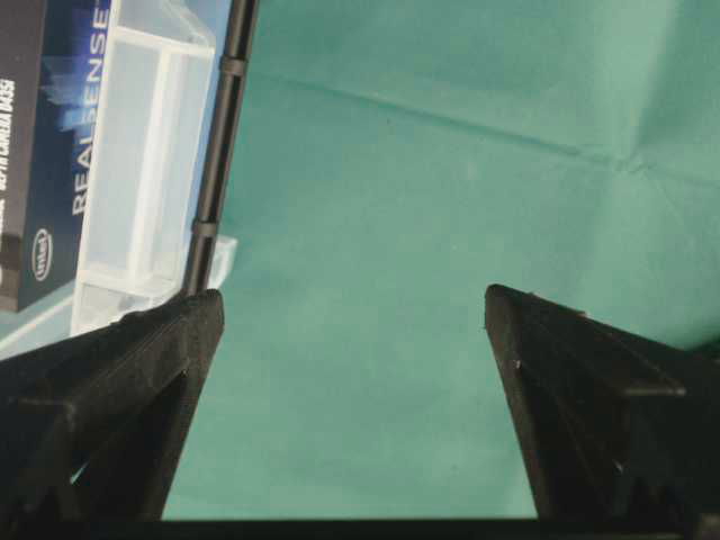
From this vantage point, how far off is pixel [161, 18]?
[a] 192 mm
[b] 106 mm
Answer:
[a] 192 mm
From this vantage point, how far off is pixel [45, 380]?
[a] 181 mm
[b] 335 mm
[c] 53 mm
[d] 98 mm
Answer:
[d] 98 mm
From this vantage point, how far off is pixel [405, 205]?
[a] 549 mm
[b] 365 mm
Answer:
[b] 365 mm
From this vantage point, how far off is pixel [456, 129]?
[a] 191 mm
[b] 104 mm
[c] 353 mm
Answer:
[c] 353 mm
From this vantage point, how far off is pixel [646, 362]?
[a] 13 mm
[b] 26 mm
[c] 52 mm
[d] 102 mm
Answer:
[d] 102 mm
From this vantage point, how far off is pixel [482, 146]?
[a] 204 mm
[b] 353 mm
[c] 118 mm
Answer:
[b] 353 mm
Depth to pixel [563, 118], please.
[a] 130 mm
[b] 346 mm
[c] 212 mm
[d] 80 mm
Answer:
[b] 346 mm
